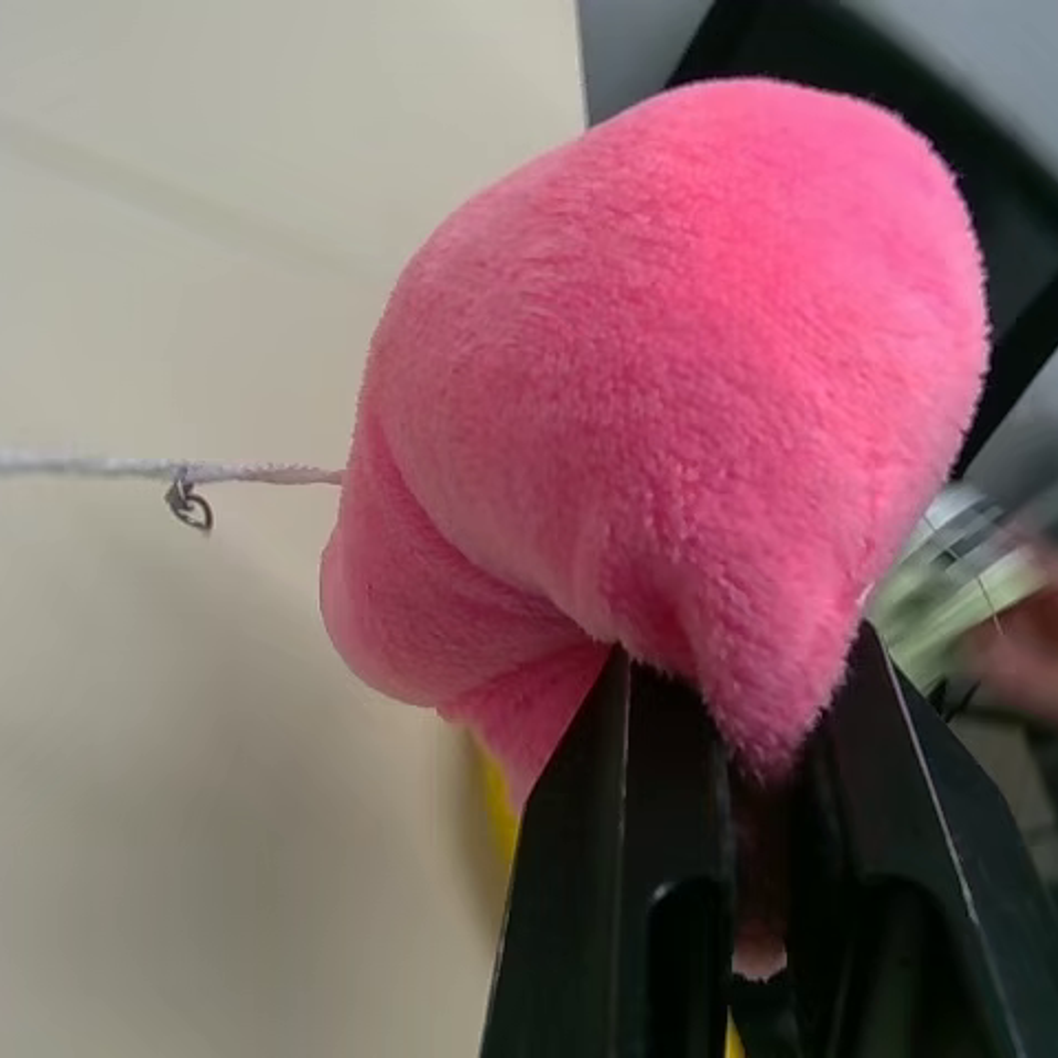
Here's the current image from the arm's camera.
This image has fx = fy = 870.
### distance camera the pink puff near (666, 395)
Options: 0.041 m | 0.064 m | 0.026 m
0.064 m

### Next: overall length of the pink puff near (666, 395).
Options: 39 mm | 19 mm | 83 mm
83 mm

